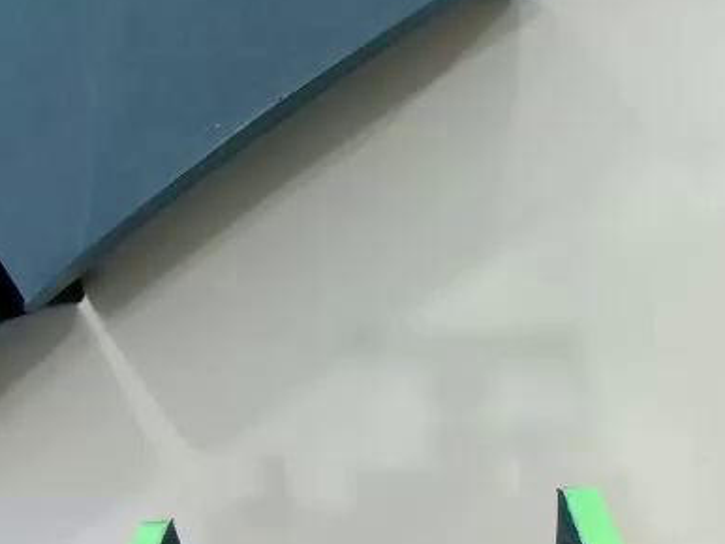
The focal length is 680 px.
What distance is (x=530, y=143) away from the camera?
9.91 inches

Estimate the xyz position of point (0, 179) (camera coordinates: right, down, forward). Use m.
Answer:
(-0.121, -0.033, 0.205)

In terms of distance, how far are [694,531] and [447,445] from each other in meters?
0.10

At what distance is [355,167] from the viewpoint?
10.26 inches

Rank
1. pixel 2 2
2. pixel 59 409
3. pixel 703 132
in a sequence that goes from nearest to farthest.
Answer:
1. pixel 2 2
2. pixel 703 132
3. pixel 59 409

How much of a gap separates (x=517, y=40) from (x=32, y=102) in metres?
0.18

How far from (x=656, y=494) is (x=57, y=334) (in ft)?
0.81

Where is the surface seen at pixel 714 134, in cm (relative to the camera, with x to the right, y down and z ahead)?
(13.8, -5.7, 24.1)

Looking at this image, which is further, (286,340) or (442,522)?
(286,340)

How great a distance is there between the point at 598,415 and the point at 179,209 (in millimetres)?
181

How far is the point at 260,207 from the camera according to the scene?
10.39 inches

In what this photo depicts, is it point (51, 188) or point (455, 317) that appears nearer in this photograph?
point (51, 188)

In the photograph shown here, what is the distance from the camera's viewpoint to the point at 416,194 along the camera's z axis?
25.5cm

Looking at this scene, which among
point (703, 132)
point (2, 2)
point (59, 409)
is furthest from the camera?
point (59, 409)

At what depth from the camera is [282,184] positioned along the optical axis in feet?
0.87

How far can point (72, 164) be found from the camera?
20.4 centimetres

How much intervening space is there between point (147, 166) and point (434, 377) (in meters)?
0.12

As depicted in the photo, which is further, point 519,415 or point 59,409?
point 59,409

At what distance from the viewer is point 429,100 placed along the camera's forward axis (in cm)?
26.1

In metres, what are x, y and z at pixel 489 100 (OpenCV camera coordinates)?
(0.049, -0.067, 0.257)

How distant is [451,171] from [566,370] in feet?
0.28

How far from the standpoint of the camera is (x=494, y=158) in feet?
0.83

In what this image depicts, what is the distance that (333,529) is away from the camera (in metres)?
0.24
